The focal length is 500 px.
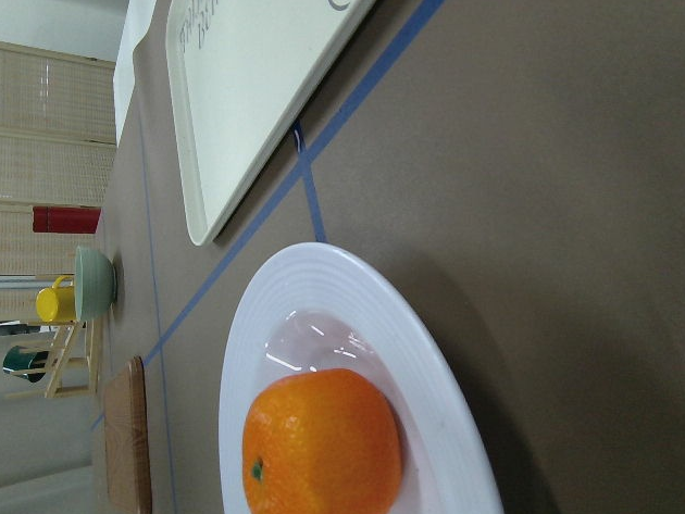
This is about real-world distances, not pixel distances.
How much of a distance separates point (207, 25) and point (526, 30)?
35.4cm

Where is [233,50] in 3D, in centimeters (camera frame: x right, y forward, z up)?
(-8.4, 38.7, 15.9)

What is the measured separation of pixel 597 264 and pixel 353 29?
15.9 centimetres

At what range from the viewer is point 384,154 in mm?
230

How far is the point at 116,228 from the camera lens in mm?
881

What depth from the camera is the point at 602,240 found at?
14.3 cm

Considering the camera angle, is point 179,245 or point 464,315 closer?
point 464,315

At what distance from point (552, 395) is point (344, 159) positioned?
152 mm

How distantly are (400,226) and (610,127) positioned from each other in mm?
96

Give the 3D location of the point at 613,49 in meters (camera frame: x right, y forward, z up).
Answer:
(0.076, 0.141, 0.058)

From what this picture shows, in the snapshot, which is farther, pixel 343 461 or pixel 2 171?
pixel 2 171

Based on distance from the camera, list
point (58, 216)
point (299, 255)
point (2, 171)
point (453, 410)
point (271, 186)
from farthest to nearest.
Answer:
point (2, 171) > point (58, 216) > point (271, 186) > point (299, 255) > point (453, 410)

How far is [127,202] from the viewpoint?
2.614ft

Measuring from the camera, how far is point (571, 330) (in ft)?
0.499

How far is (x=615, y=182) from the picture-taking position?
140mm

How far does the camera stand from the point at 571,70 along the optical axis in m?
0.152

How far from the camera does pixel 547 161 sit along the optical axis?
15.9 cm

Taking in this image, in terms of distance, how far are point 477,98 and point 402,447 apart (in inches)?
5.56

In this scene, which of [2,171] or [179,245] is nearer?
[179,245]

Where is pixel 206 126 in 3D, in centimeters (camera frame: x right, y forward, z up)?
(-12.1, 44.6, 11.6)

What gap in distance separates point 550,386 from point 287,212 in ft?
0.650

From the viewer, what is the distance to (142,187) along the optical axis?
688 millimetres

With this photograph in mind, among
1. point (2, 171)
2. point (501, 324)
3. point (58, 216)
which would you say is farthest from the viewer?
point (2, 171)
